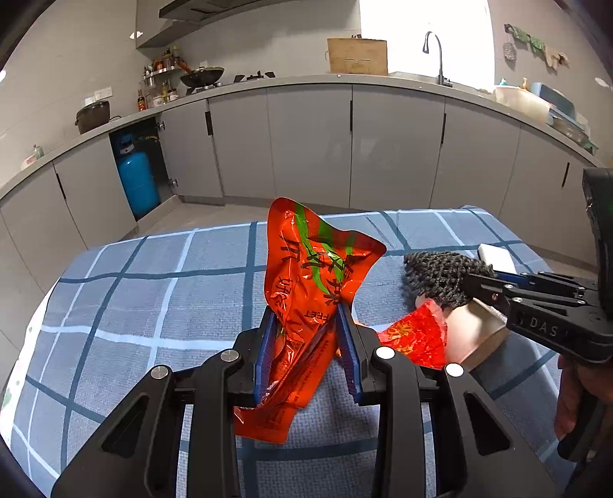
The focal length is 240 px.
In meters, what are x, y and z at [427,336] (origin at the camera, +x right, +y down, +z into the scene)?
(0.086, 0.059, 0.141)

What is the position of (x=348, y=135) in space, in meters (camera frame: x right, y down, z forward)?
(0.213, -0.551, 1.015)

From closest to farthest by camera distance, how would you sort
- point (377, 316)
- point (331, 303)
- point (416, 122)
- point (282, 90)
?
point (331, 303), point (377, 316), point (416, 122), point (282, 90)

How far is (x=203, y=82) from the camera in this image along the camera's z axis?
119.7 cm

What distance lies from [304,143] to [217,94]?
1.938 ft

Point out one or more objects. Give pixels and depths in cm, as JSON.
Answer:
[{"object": "tabletop", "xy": [153, 275], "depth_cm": 28.6}, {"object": "orange-red snack wrapper", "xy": [307, 275], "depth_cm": 11.6}]

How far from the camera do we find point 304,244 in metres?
0.119

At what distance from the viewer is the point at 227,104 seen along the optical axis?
1078mm

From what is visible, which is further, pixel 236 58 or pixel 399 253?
pixel 236 58

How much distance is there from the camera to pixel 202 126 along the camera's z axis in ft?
3.933

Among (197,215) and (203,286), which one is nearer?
(203,286)

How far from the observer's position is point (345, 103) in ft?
3.026

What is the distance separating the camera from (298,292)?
0.114 metres

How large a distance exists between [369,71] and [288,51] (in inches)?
24.54

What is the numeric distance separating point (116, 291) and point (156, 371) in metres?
0.297

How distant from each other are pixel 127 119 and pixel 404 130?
1.562 metres

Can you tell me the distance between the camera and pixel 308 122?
1033 mm

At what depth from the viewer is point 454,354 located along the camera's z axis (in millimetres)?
141
